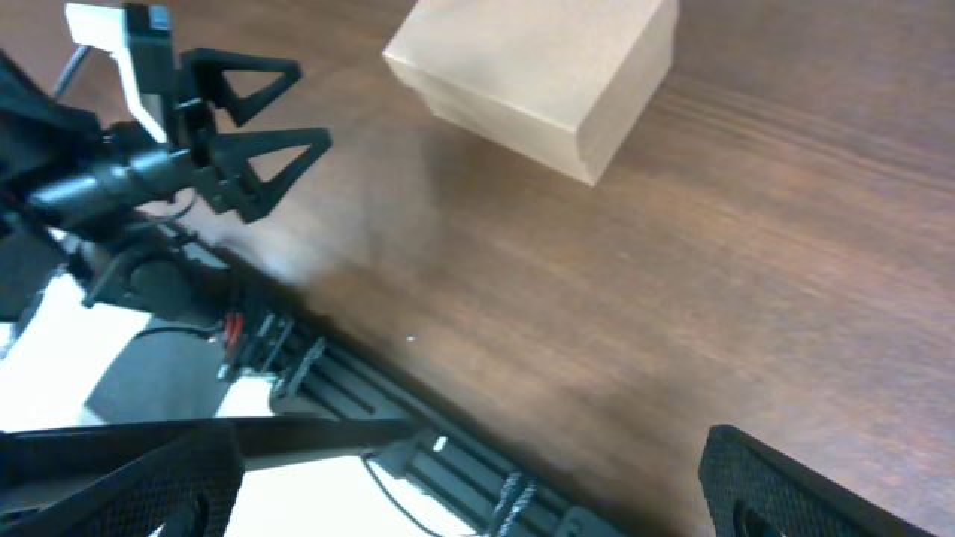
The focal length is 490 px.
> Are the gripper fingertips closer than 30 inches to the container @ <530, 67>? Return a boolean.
True
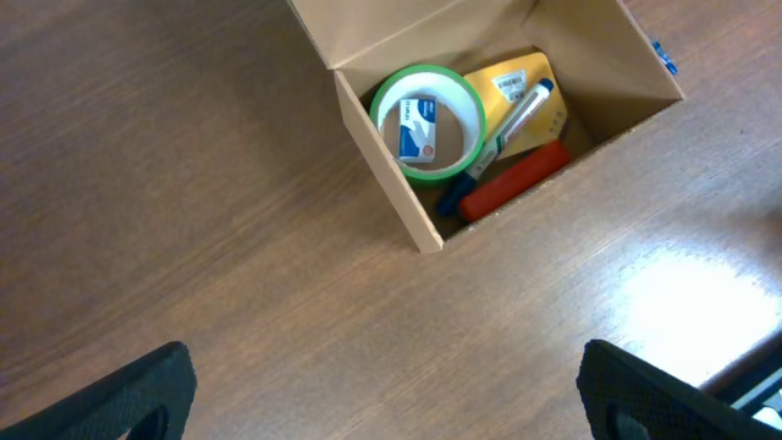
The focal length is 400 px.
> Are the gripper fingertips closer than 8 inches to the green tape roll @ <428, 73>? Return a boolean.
False
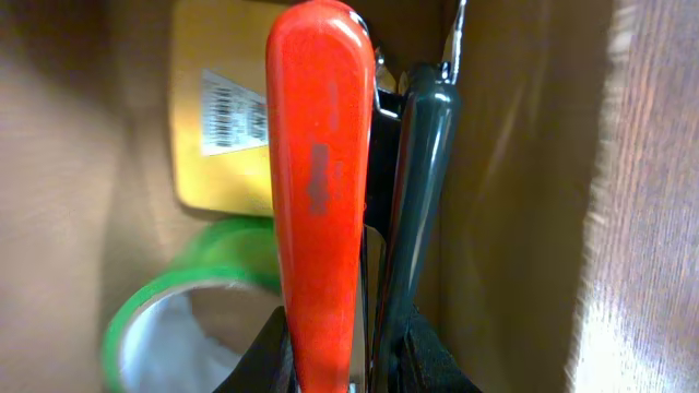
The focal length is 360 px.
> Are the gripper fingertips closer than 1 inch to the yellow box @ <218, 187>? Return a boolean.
False
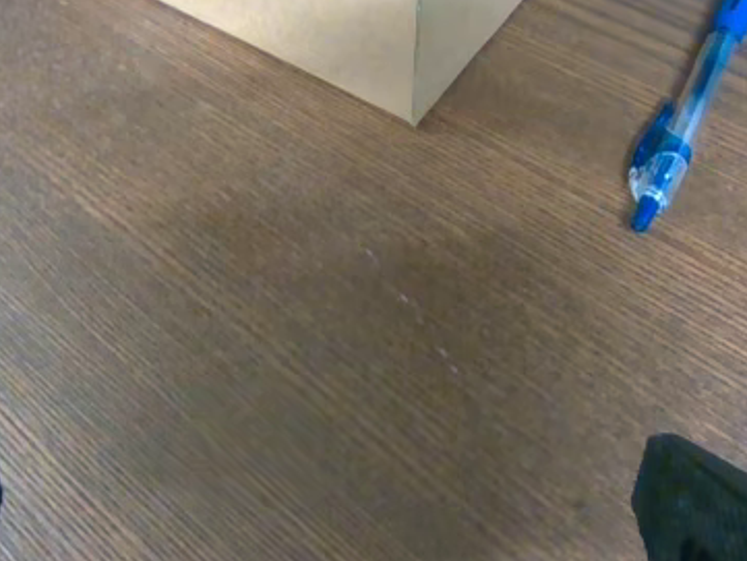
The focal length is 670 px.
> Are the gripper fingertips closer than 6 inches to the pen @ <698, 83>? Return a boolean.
False
